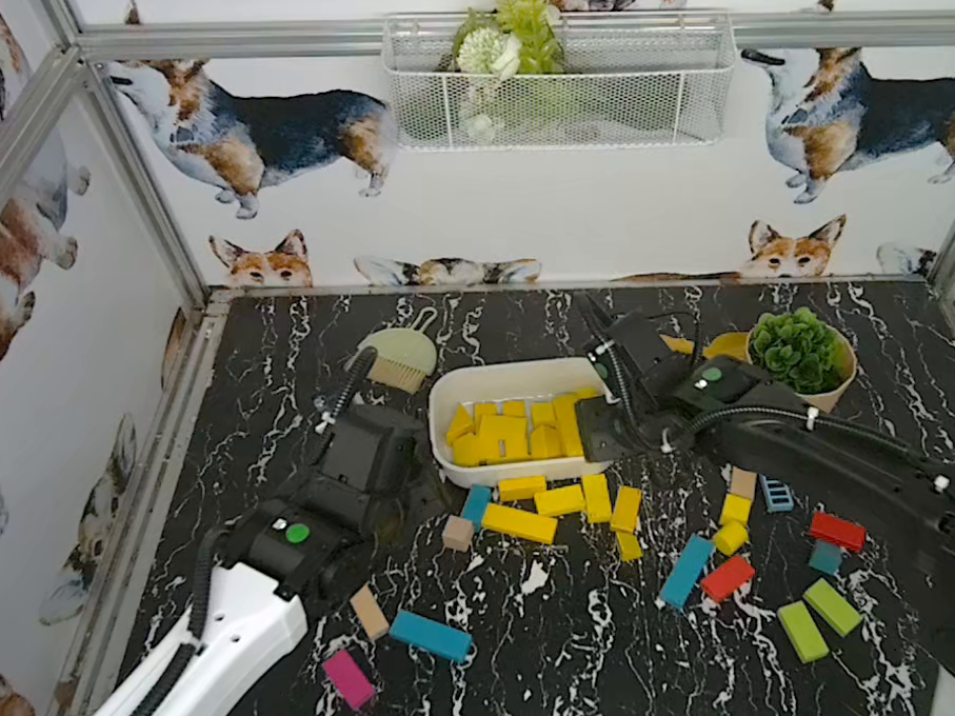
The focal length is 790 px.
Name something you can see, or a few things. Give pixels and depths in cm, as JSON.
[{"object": "teal long block", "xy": [437, 637], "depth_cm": 88.0}, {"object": "red block", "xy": [722, 583], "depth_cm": 92.5}, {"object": "teal slanted block", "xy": [684, 570], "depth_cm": 92.9}, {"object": "magenta block", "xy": [341, 669], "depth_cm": 86.1}]
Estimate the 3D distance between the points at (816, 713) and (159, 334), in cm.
102.8
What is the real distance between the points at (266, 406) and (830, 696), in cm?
80.0
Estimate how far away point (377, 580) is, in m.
0.935
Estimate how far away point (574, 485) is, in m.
1.008
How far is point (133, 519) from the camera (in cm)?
103.6
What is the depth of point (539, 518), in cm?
97.3
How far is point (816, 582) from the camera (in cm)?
91.4
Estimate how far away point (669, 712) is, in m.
0.835
